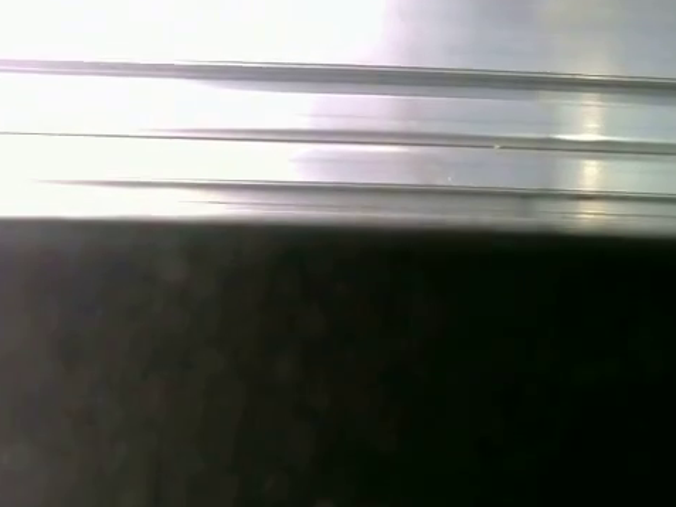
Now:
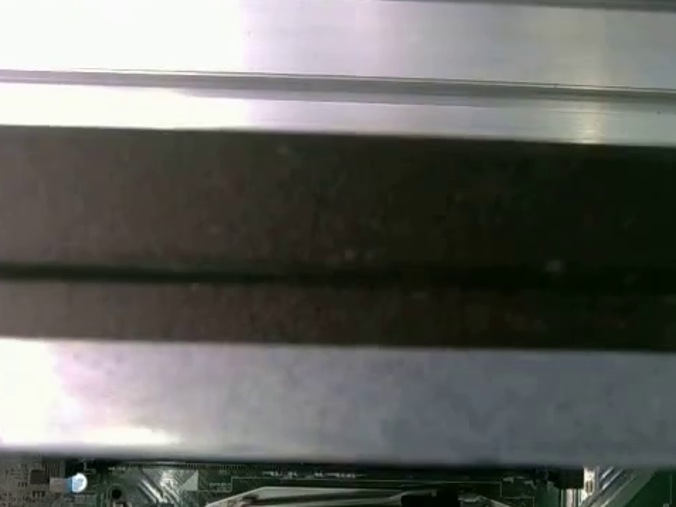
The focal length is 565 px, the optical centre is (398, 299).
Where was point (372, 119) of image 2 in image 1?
[381, 110]
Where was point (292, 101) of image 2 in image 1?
[298, 92]
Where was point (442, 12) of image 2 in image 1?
out of view
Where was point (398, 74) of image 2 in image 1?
[408, 62]
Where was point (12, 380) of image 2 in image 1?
out of view
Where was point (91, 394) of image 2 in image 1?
out of view
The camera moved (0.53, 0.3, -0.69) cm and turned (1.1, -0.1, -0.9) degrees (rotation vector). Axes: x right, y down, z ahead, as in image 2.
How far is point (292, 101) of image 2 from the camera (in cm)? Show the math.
In image 1: (298, 92)
Lens distortion: small
With the camera's turn undone = (298, 92) rotated by (-1.1, 0.1, 0.9) degrees = (303, 103)
Disparity in x = 303 − 292 = 11 px
Pixels from centre = 303 − 398 = -95 px
Depth = (focal length × move right − pixels from centre × move ahead) ÷ disparity = (565 × 0.53 − (-95) × (-0.69)) ÷ 11 = (299.45 − 65.55) ÷ 11 = 233.9 ÷ 11 = 21.3 cm
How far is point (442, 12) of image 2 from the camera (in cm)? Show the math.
In image 1: out of view, so can't triangulate
Estimated depth ≈ 21.1 cm
